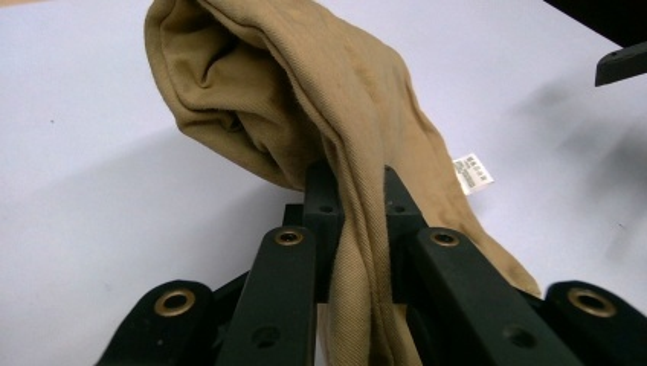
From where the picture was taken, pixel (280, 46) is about 8.2 cm away.
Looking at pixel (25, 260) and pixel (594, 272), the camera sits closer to pixel (25, 260).
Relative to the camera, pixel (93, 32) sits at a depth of 23.7 cm.
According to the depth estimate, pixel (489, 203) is 21.8 cm from the camera.
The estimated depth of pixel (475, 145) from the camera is 24.8 cm.
